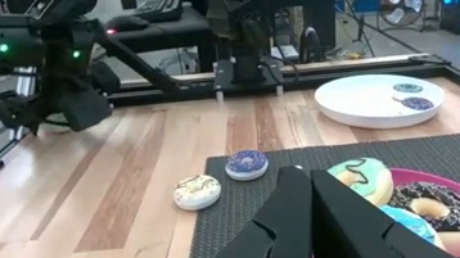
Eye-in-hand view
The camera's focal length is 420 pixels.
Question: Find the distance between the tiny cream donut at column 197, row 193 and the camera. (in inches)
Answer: ~16.8 inches

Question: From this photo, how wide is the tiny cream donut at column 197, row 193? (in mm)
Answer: ~49 millimeters

